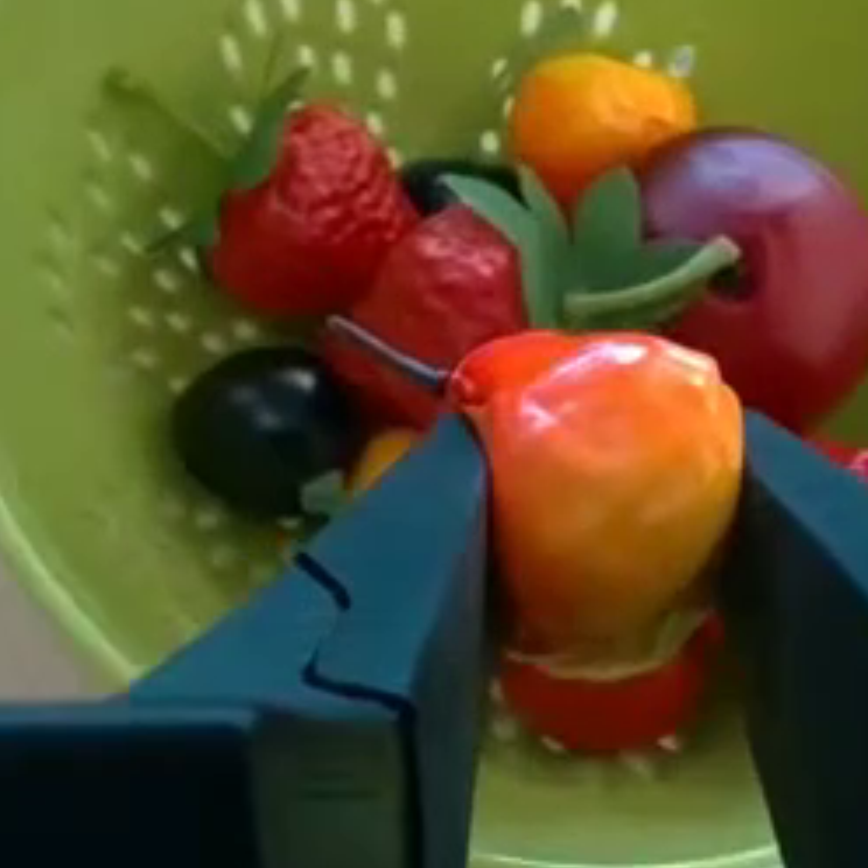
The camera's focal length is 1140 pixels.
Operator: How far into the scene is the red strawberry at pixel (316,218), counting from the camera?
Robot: ~6.4 inches.
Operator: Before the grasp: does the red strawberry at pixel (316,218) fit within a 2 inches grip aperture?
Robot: Yes.
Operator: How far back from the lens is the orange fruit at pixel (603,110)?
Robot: ~7.0 inches.
